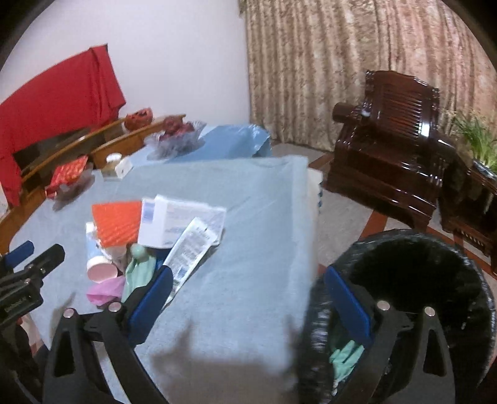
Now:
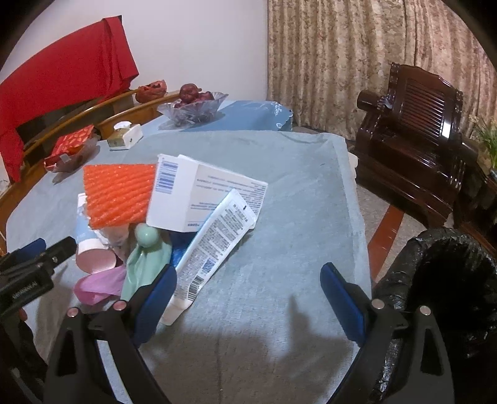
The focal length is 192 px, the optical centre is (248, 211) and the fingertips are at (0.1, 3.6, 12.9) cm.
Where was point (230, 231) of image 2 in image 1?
[196, 247]
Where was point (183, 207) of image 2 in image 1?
[160, 232]
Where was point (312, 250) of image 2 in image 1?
[262, 258]
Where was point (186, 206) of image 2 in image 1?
[162, 231]
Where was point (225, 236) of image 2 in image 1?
[193, 250]
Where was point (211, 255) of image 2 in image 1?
[183, 264]
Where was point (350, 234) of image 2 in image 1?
[291, 244]
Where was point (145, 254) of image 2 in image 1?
[138, 265]
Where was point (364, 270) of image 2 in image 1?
[301, 273]
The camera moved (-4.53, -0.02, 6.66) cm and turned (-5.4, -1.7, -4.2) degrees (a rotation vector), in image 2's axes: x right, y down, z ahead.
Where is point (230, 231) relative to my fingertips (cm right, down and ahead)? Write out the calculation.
Same point in image 1: (196, 247)
Lens distortion: too large to triangulate
Depth by eye ≈ 17.7 cm
Right of the camera = (x − centre x) × depth ÷ focal length = (230 − 248) × 17.7 ÷ 192 = -1.7 cm
Down from the camera = (y − centre y) × depth ÷ focal length = (231 − 211) × 17.7 ÷ 192 = 1.8 cm
From the fingertips = (right, down, depth) − fingertips = (-1.7, 1.8, 17.7) − (0.1, 3.6, 12.9) = (-1.8, -1.8, 4.8) cm
Between the fingers? no
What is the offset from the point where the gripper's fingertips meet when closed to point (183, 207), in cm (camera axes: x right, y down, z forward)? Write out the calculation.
Same point in image 1: (160, 232)
Lens distortion: too large to triangulate
Depth by eye ≈ 13.7 cm
Right of the camera ≈ -4.8 cm
Down from the camera ≈ -0.3 cm
From the fingertips = (right, down, depth) − fingertips = (-4.8, -0.3, 13.7) − (0.1, 3.6, 12.9) = (-4.9, -3.9, 0.8) cm
Between the fingers? no
